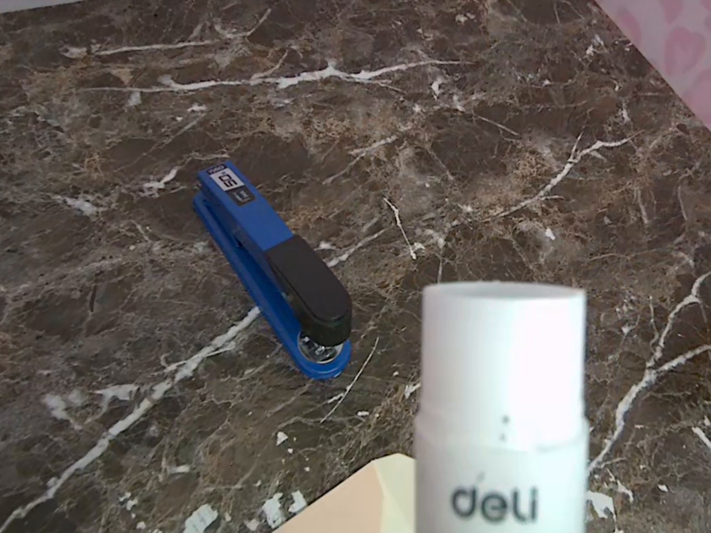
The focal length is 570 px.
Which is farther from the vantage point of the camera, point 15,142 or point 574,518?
point 15,142

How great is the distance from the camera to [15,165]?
1.417ft

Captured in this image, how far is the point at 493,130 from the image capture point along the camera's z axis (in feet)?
1.708

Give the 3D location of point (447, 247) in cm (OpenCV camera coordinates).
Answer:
(7.6, -1.4, 45.1)

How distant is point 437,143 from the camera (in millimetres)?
501

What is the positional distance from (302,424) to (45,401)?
0.135m

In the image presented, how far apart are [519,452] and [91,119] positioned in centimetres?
45.2

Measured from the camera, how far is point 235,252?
411 millimetres

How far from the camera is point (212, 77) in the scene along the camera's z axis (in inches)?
19.45

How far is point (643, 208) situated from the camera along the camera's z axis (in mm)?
507

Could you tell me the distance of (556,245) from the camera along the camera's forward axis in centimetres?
46.8

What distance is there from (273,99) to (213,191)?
127 mm

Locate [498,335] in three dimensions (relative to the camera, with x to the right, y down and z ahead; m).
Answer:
(0.018, 0.008, 0.069)

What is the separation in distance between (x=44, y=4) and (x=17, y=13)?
19 mm

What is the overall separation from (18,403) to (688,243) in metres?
0.521

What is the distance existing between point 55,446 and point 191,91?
10.06 inches

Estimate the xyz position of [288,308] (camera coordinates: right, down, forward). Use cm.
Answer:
(-3.8, 2.5, 39.2)

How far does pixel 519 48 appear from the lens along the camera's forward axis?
58.7 centimetres

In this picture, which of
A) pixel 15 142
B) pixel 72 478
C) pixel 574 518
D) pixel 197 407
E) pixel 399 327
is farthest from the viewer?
pixel 15 142

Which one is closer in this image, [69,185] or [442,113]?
[69,185]

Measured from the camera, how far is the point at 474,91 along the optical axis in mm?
542

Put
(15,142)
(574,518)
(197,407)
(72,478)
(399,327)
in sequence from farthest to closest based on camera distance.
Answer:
(15,142), (399,327), (197,407), (72,478), (574,518)
